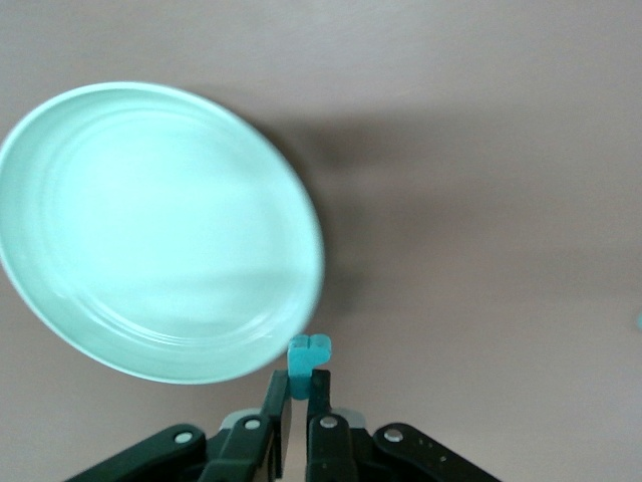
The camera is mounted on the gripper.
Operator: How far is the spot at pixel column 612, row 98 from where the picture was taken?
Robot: 21.1 centimeters.
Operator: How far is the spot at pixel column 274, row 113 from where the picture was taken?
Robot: 22.0 centimeters.
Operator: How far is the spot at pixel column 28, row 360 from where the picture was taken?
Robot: 30.3 centimeters.
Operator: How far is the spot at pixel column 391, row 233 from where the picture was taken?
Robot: 24.8 centimeters.
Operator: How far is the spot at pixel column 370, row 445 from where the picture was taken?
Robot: 11.2 centimeters.
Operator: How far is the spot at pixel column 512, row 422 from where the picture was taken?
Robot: 31.0 centimeters.
